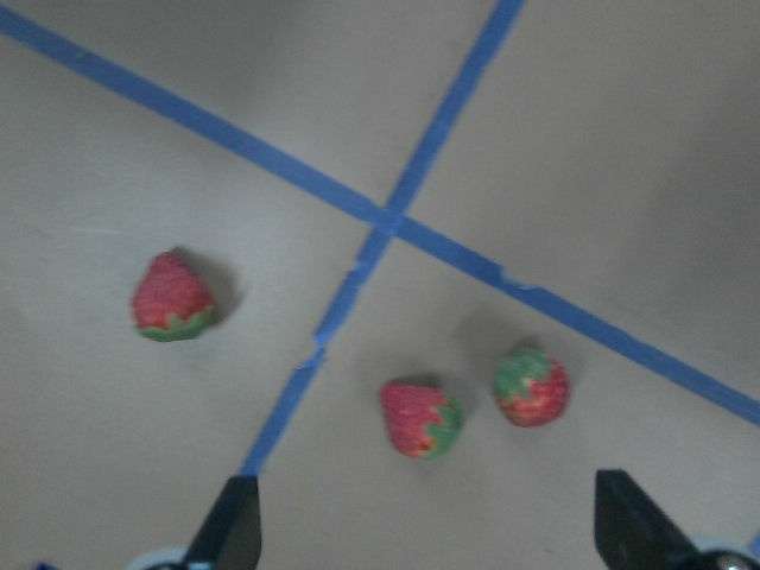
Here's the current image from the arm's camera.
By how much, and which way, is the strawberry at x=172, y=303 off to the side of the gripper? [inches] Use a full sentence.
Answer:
The left/right gap between the gripper fingers and the strawberry at x=172, y=303 measures 4 inches left.
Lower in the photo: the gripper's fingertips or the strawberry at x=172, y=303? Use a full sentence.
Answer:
The gripper's fingertips are lower in the photo.
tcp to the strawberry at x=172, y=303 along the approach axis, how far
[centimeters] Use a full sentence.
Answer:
Moving straight along its axis, the tool tip reaches the level of the strawberry at x=172, y=303 after 6 centimeters.
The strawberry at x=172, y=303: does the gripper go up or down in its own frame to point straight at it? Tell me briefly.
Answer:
Shift up.
